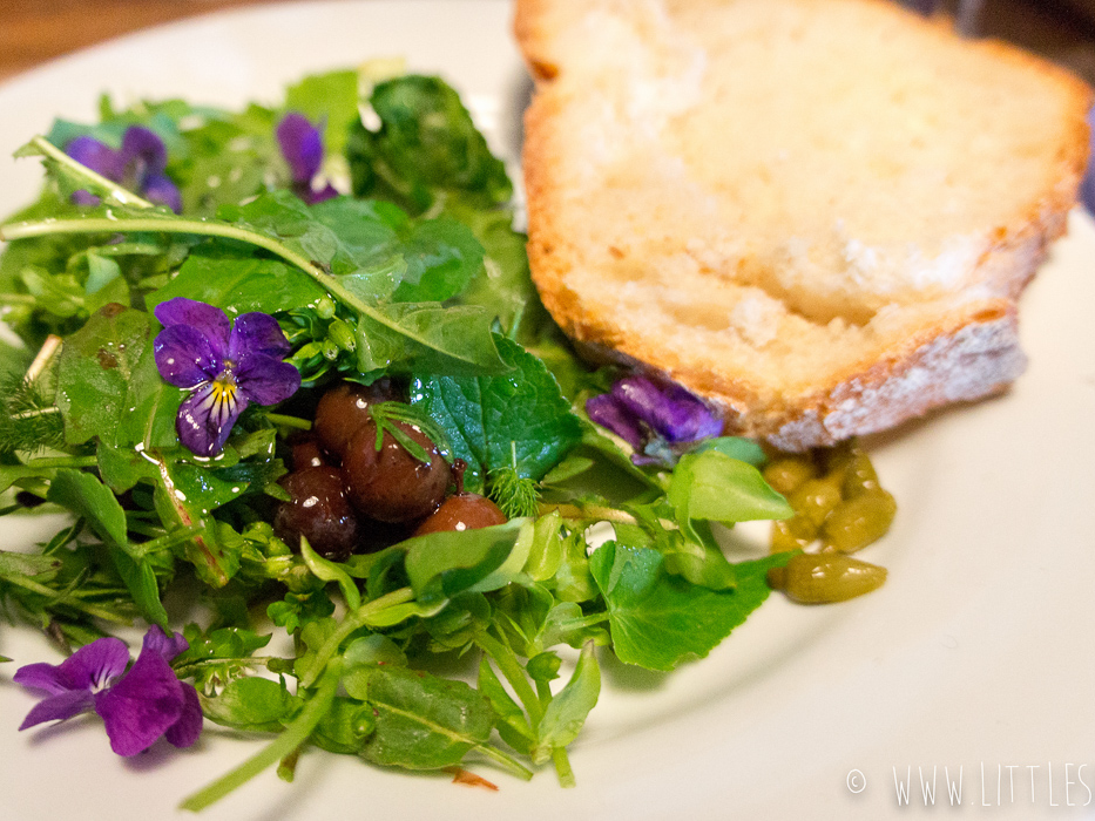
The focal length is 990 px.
the green salad located at 303,454 ↔ the edible flower located at 121,693 distance (millimeters):
49
the salad stem located at 228,233 ↔ the point at 626,201 distance (millimeters):
92
the point at 349,300 ↔ the point at 846,309 distance (millimeters):
105
